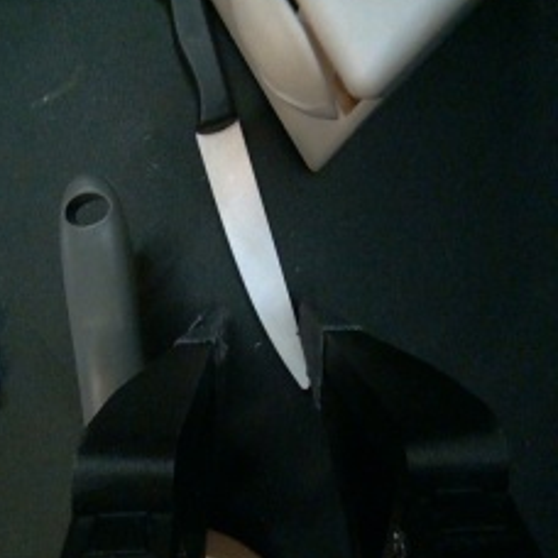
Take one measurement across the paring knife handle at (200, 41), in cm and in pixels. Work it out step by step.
Actual size ~ 1.3 cm
Edge pixels: (180, 48), (212, 37)
Size in pixels = sqrt((212 - 180)**2 + (48 - 37)**2) = 34 px
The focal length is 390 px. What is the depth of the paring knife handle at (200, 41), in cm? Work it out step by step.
Distance from the camera = focal length * actual size / size in pixels = 390 * 1.3 / 34 = 14.9 cm
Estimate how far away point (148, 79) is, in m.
0.145
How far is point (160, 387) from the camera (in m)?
0.090
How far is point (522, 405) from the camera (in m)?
0.149
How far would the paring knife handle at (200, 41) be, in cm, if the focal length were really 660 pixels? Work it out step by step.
Distance from the camera = focal length * actual size / size in pixels = 660 * 1.3 / 34 = 25.2 cm
